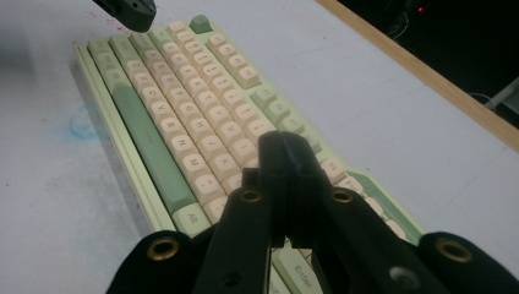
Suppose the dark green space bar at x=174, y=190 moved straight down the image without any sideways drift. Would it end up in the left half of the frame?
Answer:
yes
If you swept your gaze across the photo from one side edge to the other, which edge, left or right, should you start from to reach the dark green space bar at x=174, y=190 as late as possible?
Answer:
right
